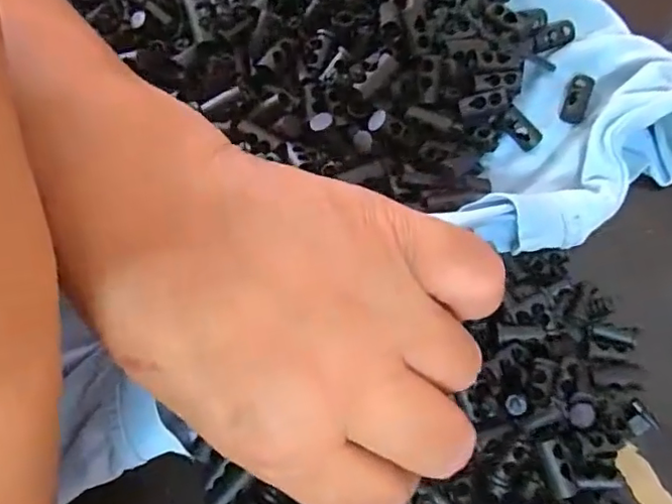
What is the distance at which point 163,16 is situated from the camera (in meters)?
0.236

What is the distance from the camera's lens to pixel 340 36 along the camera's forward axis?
0.739ft

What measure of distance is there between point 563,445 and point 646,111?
120 mm

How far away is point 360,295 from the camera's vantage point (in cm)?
13.5

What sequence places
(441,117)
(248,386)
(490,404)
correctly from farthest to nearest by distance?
(441,117) → (490,404) → (248,386)

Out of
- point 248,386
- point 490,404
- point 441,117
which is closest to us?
point 248,386

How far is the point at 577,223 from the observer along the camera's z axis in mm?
200

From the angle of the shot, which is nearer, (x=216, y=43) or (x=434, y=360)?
(x=434, y=360)

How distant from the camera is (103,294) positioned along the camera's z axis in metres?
0.137

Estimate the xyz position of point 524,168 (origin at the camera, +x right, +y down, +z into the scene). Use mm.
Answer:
(74, -33, 227)

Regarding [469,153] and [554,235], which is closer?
[554,235]

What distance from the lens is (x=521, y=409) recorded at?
0.184 metres

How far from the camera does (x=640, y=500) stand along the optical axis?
7.65 inches

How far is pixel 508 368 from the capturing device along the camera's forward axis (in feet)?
0.623

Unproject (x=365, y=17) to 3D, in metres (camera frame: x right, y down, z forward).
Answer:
(0.012, -0.092, 0.227)

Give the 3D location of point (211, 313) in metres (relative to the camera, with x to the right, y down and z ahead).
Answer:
(-0.029, 0.014, 0.133)

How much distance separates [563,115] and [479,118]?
0.040 meters

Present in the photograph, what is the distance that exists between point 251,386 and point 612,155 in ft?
0.534

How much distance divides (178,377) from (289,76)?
0.134 metres

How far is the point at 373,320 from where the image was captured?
13.4 centimetres

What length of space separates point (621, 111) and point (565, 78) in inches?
1.36

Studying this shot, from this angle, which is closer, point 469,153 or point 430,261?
point 430,261
